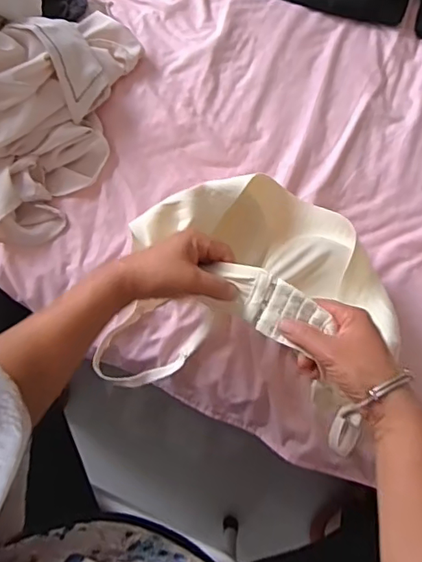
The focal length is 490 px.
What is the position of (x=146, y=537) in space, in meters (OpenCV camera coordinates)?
(-0.058, 0.199, 0.473)

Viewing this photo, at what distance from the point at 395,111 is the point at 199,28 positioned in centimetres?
31.1

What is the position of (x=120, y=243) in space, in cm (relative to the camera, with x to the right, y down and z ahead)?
(-11.3, -5.2, 60.5)

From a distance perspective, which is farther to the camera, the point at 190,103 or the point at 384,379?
the point at 190,103

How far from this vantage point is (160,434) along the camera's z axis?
6.687 ft

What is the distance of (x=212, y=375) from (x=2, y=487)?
0.293 metres

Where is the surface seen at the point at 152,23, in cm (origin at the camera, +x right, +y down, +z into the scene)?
(-8.9, -39.3, 67.0)

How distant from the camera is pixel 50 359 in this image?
43.5cm

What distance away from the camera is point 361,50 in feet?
2.324

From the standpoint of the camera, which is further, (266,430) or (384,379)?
(266,430)

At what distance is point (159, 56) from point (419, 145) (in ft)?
1.275

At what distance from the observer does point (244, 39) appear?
0.679 m

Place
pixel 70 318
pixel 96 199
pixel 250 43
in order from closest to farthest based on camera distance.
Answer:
pixel 70 318
pixel 96 199
pixel 250 43

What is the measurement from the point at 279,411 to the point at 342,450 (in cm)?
7.4

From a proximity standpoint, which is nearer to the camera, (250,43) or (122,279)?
(122,279)

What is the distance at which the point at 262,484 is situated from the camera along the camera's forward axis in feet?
4.998

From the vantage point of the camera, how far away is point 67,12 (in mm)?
639

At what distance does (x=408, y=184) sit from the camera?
2.201 feet

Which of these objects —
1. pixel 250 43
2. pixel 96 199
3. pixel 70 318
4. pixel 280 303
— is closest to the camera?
pixel 70 318

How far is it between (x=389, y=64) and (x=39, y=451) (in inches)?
27.94

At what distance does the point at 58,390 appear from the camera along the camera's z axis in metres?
0.452

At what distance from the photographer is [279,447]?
0.618 metres

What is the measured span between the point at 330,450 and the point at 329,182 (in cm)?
31.2
